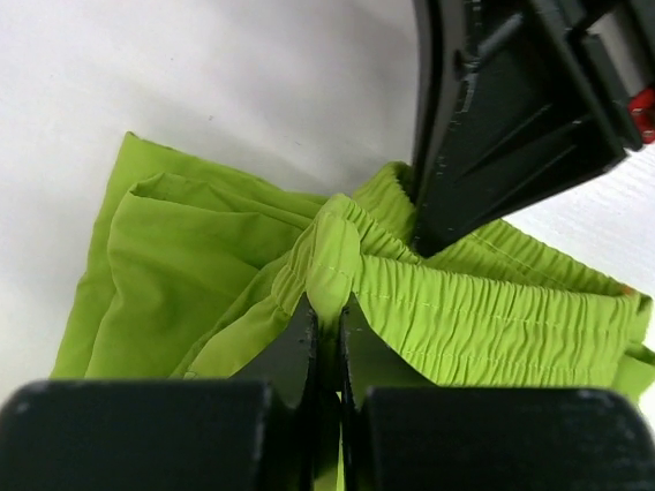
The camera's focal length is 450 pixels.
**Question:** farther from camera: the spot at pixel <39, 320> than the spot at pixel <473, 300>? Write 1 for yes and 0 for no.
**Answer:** 1

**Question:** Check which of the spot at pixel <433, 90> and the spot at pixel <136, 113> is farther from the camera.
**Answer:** Ranking the spot at pixel <433, 90> and the spot at pixel <136, 113> by depth, the farther comes out as the spot at pixel <136, 113>.

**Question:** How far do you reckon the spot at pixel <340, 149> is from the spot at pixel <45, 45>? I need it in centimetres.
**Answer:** The spot at pixel <340, 149> and the spot at pixel <45, 45> are 15.8 centimeters apart.

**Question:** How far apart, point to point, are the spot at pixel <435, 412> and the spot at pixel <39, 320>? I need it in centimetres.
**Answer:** A string stretched from the spot at pixel <435, 412> to the spot at pixel <39, 320> would measure 27.5 centimeters.

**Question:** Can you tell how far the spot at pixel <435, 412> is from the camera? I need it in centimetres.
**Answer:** Measured from the camera, the spot at pixel <435, 412> is 3.4 centimeters away.

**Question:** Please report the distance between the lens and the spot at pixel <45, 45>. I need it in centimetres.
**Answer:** Relative to the camera, the spot at pixel <45, 45> sits at a depth of 23.1 centimeters.

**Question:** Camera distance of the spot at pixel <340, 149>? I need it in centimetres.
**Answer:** The z-distance from the camera to the spot at pixel <340, 149> is 23.9 centimeters.

